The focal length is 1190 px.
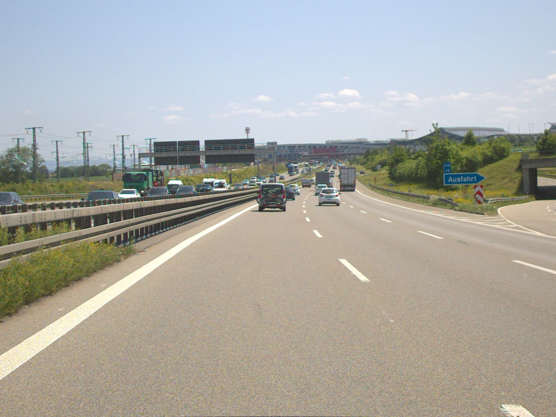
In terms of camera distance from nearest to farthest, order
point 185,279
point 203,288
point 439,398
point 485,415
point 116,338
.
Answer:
point 485,415 → point 439,398 → point 116,338 → point 203,288 → point 185,279

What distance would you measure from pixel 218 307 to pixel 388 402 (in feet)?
23.1

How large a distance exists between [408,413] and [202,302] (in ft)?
26.4

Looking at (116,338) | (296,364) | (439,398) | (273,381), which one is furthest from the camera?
(116,338)

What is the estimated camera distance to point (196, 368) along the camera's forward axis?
10.2 meters

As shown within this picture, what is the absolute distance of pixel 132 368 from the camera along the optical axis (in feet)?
33.3

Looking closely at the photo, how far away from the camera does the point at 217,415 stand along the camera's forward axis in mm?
8119

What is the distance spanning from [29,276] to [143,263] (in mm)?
8559

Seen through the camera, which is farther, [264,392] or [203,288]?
[203,288]

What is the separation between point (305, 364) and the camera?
10504 millimetres

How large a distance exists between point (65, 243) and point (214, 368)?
1089cm

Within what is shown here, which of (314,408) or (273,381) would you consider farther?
(273,381)

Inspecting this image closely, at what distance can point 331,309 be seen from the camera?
50.0ft

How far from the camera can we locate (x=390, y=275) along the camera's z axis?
2119cm

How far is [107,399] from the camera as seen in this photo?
28.3ft

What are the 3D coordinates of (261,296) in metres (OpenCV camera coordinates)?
(-0.24, 1.25, 17.01)

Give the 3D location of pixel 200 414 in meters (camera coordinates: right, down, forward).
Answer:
(-0.53, 1.39, 8.11)

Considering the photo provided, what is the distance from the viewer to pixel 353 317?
14.3 metres

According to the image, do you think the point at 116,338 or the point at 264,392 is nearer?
the point at 264,392

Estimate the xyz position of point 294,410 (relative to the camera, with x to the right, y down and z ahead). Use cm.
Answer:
(11, 140, 830)

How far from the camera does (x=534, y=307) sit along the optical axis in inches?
623

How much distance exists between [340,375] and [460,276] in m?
12.0

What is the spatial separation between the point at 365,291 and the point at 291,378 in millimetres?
8533
